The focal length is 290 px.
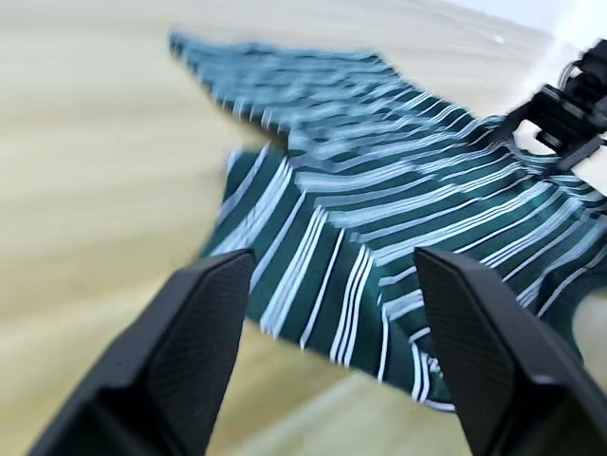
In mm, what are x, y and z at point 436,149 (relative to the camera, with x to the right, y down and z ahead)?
(134, -99, 298)

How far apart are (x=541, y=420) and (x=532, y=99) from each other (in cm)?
40.6

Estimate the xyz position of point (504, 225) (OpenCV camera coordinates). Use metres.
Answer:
(0.171, -0.017, 0.251)

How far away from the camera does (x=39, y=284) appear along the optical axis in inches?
5.04

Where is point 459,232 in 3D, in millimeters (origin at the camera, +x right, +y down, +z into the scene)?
(122, -11, 230)

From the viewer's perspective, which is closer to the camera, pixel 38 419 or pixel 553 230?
pixel 38 419

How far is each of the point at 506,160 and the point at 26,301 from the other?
415mm

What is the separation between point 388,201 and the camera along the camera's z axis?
0.228 meters

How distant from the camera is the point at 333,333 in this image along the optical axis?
0.152m

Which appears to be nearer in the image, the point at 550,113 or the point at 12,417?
the point at 12,417

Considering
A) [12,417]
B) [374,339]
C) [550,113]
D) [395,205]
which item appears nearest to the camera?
[12,417]

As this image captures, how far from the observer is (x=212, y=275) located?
0.070 meters

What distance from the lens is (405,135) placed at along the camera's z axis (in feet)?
0.978

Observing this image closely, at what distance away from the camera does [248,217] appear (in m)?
0.180

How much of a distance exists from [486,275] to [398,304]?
0.108 m

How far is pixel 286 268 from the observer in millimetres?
166

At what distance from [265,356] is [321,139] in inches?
7.32

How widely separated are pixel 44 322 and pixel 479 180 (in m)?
0.339

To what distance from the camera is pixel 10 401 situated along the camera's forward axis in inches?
4.06

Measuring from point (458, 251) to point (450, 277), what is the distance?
164mm

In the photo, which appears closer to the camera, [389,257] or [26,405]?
[26,405]

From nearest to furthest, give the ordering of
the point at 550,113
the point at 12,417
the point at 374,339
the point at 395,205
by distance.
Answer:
1. the point at 12,417
2. the point at 374,339
3. the point at 395,205
4. the point at 550,113

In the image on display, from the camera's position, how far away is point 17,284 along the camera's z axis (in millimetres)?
125
